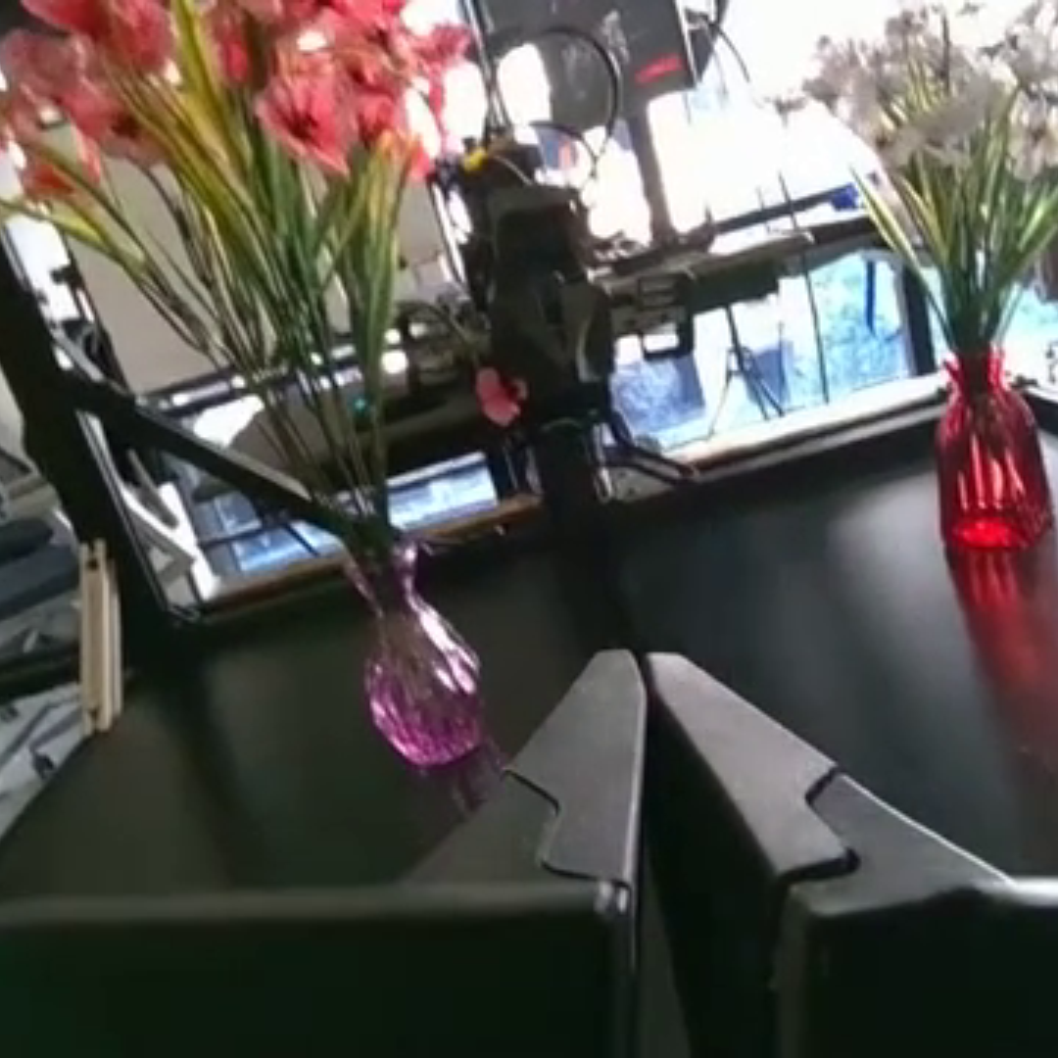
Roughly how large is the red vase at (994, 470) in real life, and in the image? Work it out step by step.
Physical span ≈ 11.2 cm
Endpoints: (987, 354), (999, 547)
Span in pixels = √((999 - 987)² + (547 - 354)²) = 193 px
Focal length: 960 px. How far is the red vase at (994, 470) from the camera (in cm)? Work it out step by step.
Distance = focal length · physical span / span in pixels = 960 · 11.2 / 193 = 55.7 cm
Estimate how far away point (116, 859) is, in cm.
49.2
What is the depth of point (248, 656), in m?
0.72
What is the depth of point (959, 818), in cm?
35.2
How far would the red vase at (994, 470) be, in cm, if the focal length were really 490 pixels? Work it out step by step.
Distance = focal length · physical span / span in pixels = 490 · 11.2 / 193 = 28.4 cm
